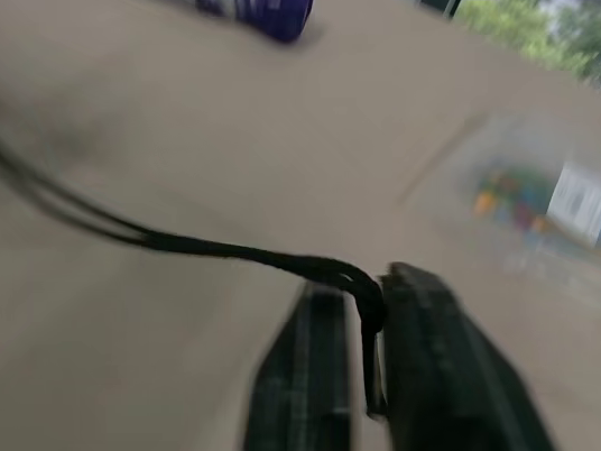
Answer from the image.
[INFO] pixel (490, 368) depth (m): 0.066
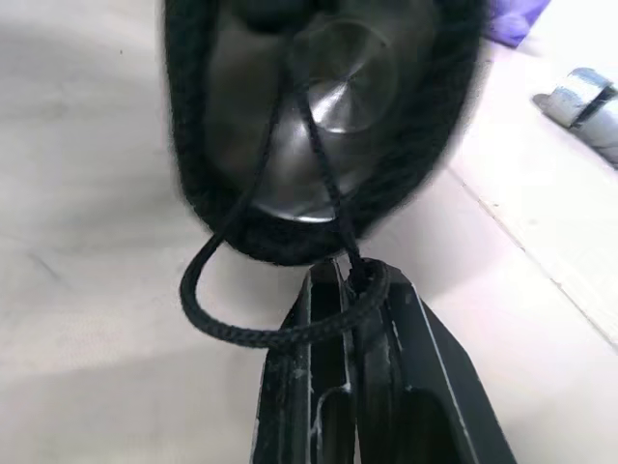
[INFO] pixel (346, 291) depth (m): 0.075
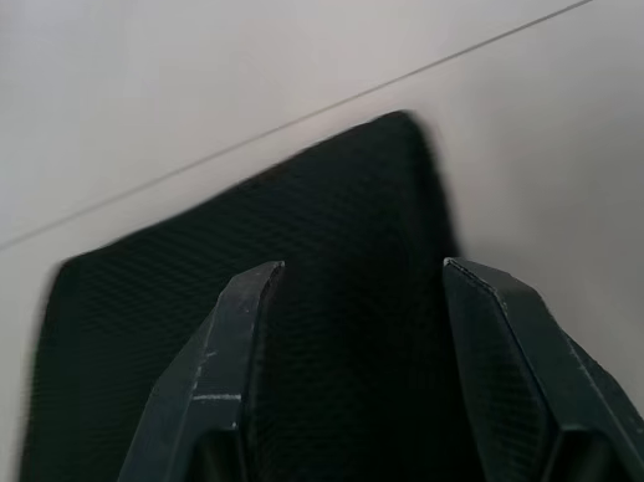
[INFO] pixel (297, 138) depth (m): 0.140
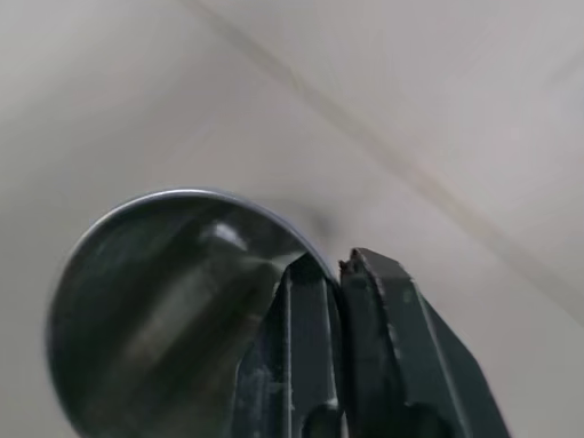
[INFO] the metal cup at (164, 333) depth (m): 0.106
